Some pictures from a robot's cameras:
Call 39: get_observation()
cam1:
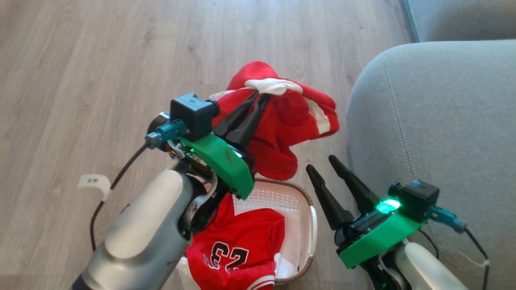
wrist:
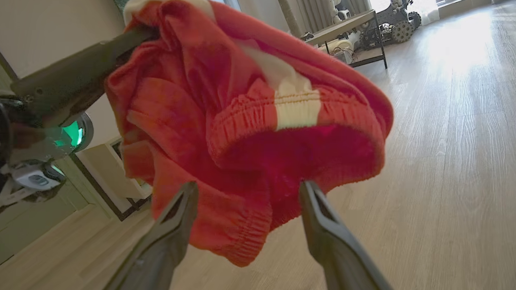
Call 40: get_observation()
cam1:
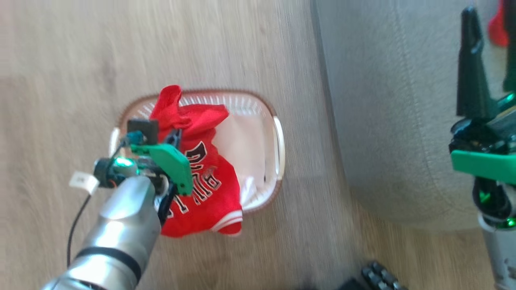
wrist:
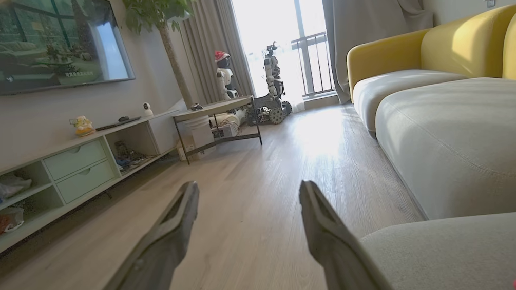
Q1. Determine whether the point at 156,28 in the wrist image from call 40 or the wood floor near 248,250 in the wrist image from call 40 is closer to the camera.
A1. The wood floor near 248,250 in the wrist image from call 40 sits closer.

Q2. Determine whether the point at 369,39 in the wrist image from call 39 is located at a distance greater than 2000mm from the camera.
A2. yes

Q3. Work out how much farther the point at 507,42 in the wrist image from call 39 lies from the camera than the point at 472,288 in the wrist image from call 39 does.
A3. Just about 1054mm.

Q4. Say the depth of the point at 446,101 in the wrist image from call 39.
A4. Approximately 1240mm.

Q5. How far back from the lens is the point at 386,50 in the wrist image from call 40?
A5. It's roughly 2463mm from the lens.

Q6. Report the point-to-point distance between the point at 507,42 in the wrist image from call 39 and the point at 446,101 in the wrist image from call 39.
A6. Close to 818mm.

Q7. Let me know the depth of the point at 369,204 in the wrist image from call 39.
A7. Estimated at 850mm.

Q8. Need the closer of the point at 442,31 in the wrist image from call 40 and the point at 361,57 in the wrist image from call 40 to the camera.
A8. It's the point at 442,31 in the wrist image from call 40.

